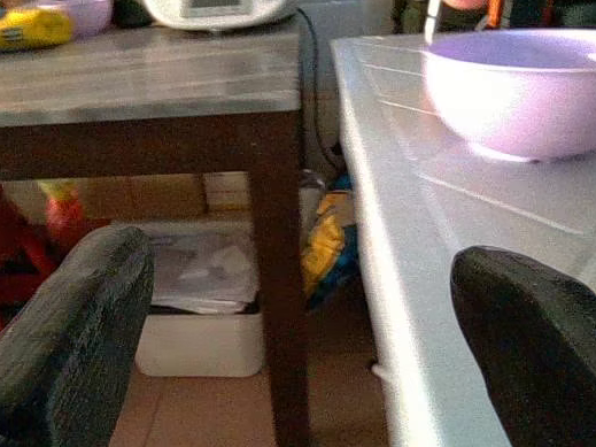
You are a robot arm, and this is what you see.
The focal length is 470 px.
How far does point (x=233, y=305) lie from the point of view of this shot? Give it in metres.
Close to 0.849 metres.

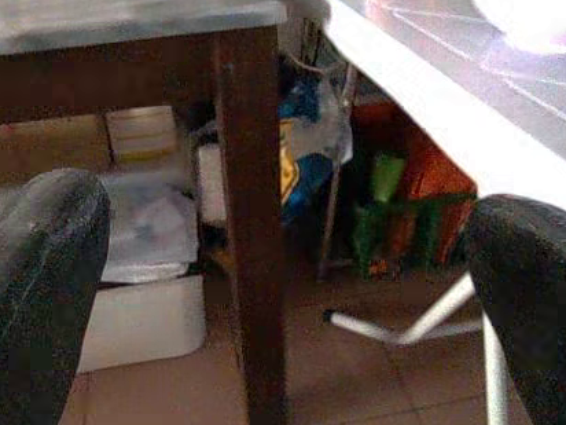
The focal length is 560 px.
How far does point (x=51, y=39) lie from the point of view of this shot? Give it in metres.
Close to 0.436 metres.

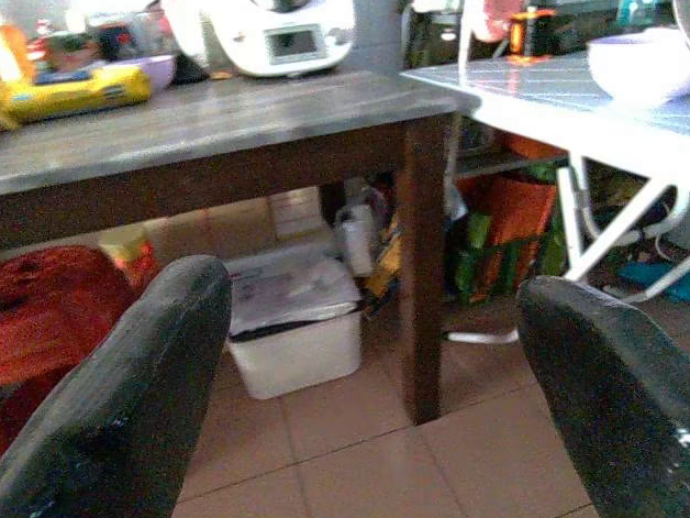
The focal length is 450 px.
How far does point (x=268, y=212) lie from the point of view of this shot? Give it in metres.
Close to 1.068 metres.

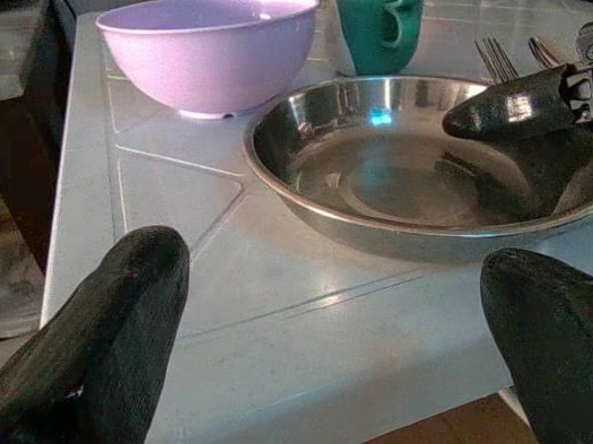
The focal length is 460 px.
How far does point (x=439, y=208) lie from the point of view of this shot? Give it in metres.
Close to 0.209 metres.

